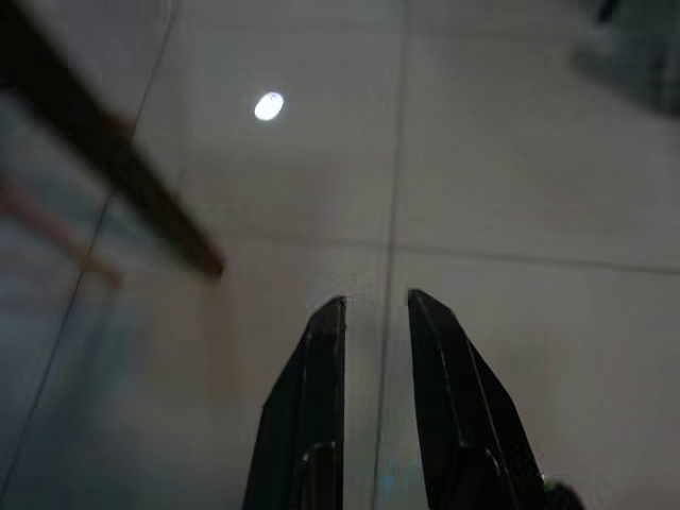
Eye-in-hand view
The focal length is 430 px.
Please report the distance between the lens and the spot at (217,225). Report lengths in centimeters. about 84.2 centimeters
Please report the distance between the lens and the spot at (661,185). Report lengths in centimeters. about 83.0 centimeters
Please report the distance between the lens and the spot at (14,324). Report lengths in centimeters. about 82.1 centimeters
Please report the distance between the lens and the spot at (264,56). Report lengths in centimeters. about 96.2 centimeters
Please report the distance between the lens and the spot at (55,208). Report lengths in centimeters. about 86.3 centimeters
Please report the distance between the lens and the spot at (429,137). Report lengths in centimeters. about 87.5 centimeters
